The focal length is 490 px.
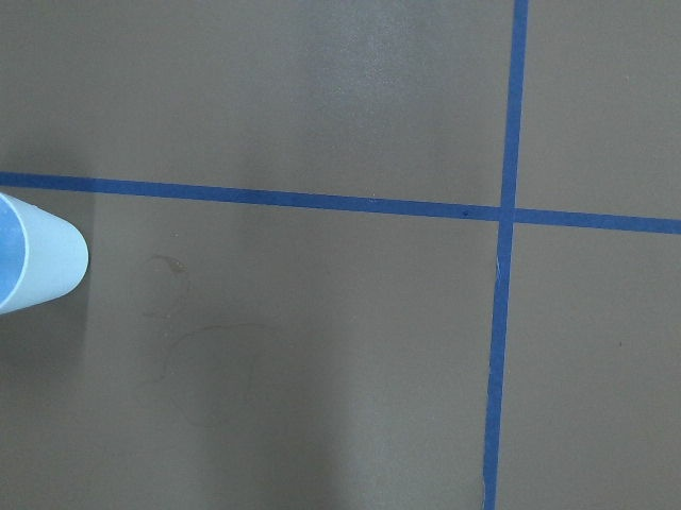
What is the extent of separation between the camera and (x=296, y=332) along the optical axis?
34.4cm

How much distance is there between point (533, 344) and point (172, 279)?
0.257 m

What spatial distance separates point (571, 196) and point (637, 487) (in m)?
0.208

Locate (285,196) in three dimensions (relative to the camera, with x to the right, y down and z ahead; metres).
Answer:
(-0.039, -0.041, 0.348)

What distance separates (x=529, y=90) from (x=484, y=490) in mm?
283

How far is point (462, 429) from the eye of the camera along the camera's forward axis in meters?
0.341

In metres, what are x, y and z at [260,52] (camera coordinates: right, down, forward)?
(-0.058, -0.144, 0.352)

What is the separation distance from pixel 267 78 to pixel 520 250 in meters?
0.217

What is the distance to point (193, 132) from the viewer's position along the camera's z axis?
1.148ft

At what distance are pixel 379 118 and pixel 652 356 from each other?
254mm

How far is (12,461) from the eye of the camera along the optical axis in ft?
1.121

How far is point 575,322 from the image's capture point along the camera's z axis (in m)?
0.343

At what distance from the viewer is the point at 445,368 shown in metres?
0.343

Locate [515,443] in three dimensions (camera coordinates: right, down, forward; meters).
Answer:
(0.121, 0.132, 0.341)

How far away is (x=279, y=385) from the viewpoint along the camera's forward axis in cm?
34.3

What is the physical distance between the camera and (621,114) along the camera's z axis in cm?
34.8

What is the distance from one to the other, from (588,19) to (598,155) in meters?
0.099

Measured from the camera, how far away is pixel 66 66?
35.3 centimetres
